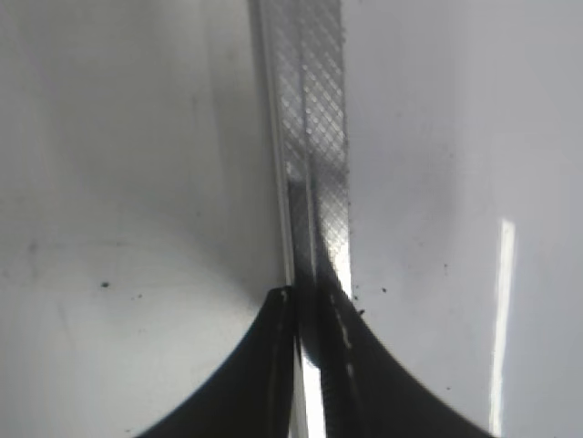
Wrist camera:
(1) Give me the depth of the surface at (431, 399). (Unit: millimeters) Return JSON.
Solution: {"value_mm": 71}
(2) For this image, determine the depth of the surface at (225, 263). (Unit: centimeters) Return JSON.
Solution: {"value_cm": 11.4}
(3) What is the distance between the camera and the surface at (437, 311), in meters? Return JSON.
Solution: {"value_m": 0.130}
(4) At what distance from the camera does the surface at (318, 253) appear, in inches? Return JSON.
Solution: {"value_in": 4.4}
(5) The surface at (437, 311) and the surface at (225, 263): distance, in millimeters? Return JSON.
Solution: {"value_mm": 63}
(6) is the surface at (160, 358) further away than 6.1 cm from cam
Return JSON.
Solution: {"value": true}
